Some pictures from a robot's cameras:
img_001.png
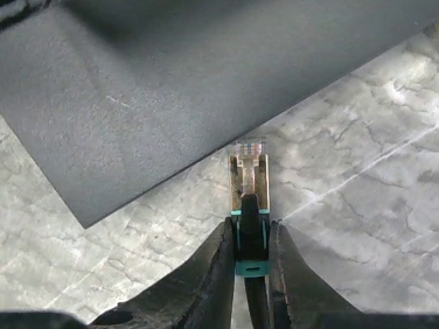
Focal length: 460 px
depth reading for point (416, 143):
13.6 centimetres
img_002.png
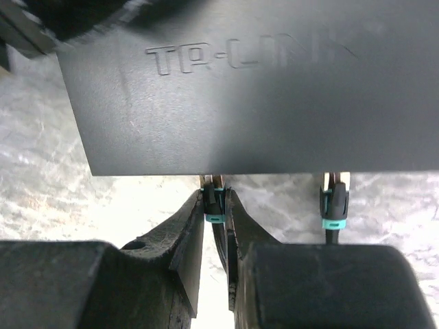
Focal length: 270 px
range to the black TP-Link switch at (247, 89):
10.9 centimetres
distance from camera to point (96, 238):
18.2 centimetres
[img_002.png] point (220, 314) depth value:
19.1 centimetres
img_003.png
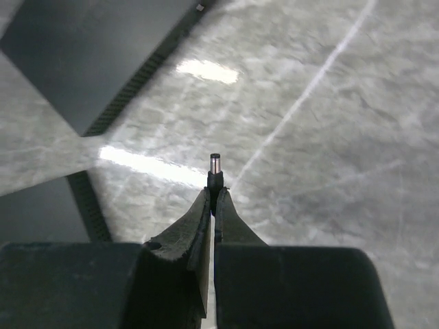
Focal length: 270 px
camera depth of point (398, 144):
18.9 centimetres
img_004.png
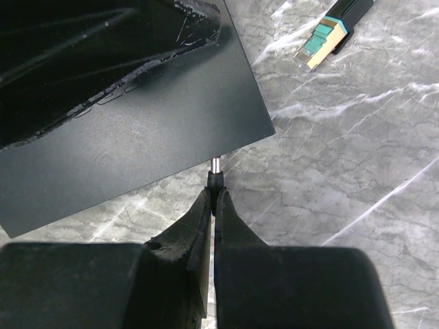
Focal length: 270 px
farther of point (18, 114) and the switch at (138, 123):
the switch at (138, 123)
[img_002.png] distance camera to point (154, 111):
11.6 centimetres
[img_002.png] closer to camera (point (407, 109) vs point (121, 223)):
point (407, 109)
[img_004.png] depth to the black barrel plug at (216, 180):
14.1 centimetres
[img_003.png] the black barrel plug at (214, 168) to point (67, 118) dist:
13.7 centimetres
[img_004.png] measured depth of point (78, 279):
3.1 centimetres
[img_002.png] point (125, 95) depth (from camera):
11.5 centimetres
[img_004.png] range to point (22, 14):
6.1 centimetres
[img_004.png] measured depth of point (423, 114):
13.8 centimetres
